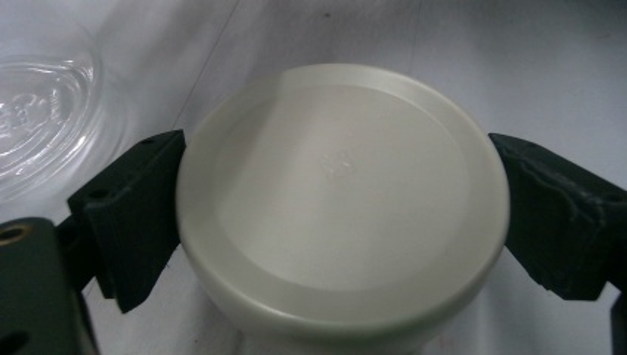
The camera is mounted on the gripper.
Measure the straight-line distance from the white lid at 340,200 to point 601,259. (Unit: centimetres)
5.3 centimetres
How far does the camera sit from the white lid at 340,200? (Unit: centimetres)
7.5 centimetres
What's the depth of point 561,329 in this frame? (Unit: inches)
4.0 inches
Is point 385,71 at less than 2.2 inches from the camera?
no
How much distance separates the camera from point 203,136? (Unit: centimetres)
8.4 centimetres
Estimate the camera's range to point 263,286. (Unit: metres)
0.064 metres
